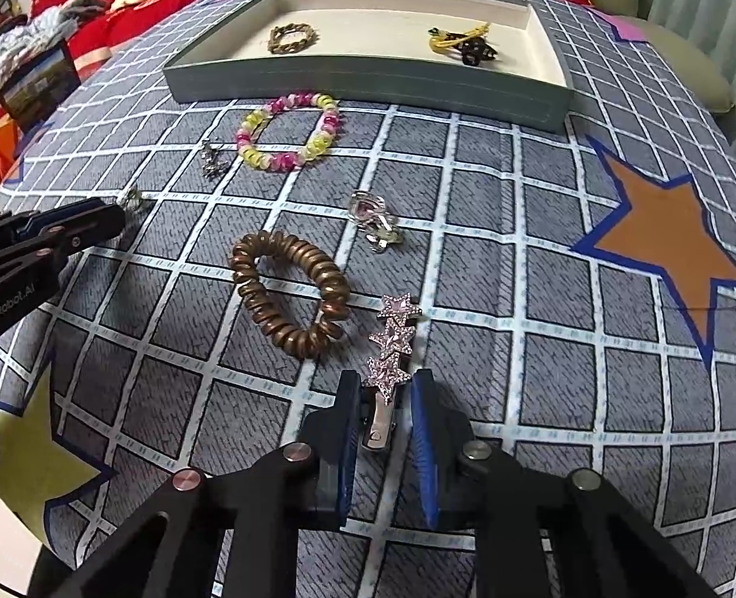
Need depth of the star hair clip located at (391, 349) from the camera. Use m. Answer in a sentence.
Along the camera's viewing axis, the star hair clip located at (391, 349) is 0.135 meters out.
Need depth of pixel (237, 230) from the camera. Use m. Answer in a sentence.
Along the camera's viewing axis, pixel (237, 230) is 0.168 meters out.
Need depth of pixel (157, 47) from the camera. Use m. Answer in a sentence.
Along the camera's viewing axis, pixel (157, 47) is 0.321 meters out.
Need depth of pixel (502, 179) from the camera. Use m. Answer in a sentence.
Along the camera's viewing axis, pixel (502, 179) is 0.175 meters out.
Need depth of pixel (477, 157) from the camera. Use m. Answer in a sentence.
Along the camera's viewing axis, pixel (477, 157) is 0.183 meters out.
